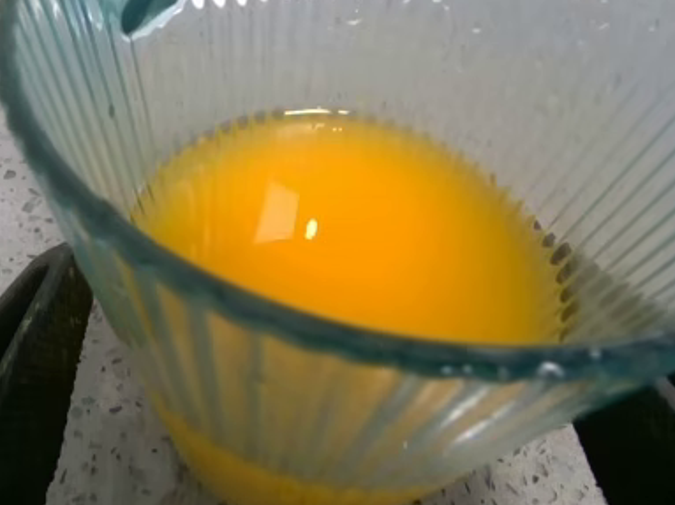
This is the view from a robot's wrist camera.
- depth reading for the spot at x=6, y=261 (m): 0.153
- depth reading for the spot at x=473, y=314 (m): 0.100
- depth reading for the spot at x=533, y=321 (m): 0.096
